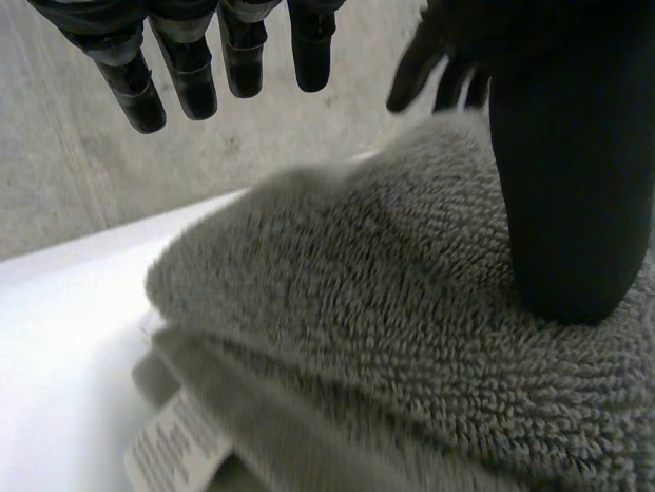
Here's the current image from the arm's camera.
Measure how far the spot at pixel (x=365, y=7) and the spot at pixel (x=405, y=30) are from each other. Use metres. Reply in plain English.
Best guess: 0.108 metres.
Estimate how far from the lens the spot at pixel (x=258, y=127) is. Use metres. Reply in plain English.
0.670 metres, roughly.
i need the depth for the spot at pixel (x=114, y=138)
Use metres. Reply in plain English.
Looks like 0.550 metres.
